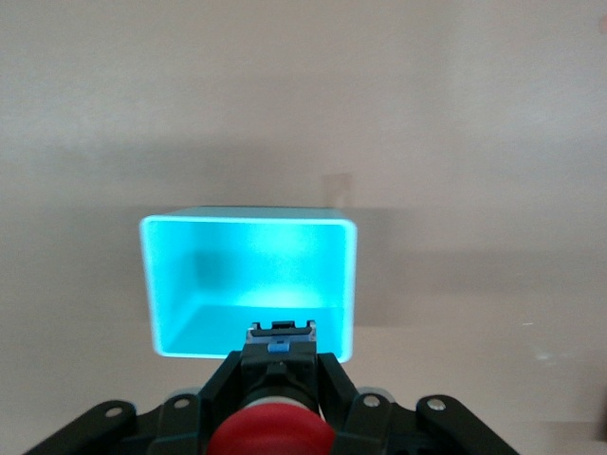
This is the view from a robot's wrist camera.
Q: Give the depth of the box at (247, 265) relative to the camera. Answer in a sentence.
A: The distance between the camera and the box at (247, 265) comes out to 0.335 metres.
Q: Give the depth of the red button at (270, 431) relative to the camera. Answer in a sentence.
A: The distance between the camera and the red button at (270, 431) comes out to 0.102 metres.
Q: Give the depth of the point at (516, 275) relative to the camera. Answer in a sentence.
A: The distance between the camera and the point at (516, 275) comes out to 0.326 metres.
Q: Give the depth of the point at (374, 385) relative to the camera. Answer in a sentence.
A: The distance between the camera and the point at (374, 385) comes out to 0.361 metres.
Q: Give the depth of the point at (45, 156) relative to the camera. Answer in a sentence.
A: The distance between the camera and the point at (45, 156) comes out to 0.315 metres.
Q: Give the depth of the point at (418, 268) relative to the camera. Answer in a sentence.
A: The distance between the camera and the point at (418, 268) comes out to 0.328 metres.
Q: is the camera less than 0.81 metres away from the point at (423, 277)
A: yes
